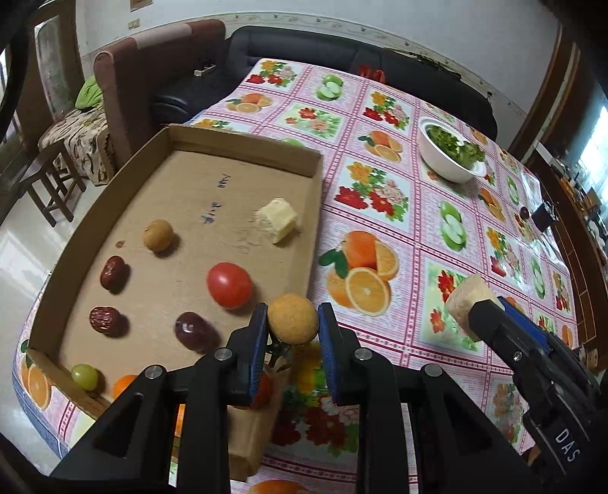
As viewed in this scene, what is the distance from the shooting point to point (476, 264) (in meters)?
0.240

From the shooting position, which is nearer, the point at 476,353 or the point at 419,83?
the point at 476,353

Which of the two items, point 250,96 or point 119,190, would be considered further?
point 250,96

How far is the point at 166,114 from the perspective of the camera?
3.183 feet

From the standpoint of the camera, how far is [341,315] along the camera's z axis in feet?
0.622

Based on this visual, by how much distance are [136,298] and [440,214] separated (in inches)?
14.39

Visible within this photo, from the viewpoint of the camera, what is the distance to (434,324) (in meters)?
0.192

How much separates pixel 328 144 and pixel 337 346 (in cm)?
30.5

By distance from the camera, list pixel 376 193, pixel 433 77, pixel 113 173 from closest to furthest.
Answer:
1. pixel 376 193
2. pixel 433 77
3. pixel 113 173

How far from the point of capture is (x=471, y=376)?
162 millimetres

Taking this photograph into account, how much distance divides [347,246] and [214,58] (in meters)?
1.666

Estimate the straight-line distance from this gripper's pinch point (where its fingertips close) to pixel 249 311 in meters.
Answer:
0.057

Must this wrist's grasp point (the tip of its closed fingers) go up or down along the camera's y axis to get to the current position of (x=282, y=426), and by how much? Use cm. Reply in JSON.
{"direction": "down", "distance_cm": 9.3}

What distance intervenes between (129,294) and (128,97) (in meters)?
1.214

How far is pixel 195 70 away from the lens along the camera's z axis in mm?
1061

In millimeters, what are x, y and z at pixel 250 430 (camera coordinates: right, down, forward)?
(-30, 126, 126)

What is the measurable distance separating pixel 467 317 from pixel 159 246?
0.748 ft

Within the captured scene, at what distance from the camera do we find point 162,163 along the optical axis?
251 millimetres

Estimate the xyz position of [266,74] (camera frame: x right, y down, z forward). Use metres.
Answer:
(-0.054, -0.367, 0.390)

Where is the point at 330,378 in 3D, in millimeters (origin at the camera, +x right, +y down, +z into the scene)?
(14, 47, 76)

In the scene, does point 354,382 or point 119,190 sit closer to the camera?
point 354,382

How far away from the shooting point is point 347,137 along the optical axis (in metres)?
0.340

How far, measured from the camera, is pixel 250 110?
0.346 meters

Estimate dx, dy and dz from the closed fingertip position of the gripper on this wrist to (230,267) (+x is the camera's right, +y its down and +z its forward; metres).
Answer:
(-0.044, -0.022, 0.033)

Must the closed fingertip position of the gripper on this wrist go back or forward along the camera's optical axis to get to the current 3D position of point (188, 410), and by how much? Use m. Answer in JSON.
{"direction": "back", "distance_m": 0.080}

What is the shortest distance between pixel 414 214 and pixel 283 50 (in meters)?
1.390

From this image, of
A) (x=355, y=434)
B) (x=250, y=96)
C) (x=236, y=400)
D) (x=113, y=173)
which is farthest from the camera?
(x=113, y=173)
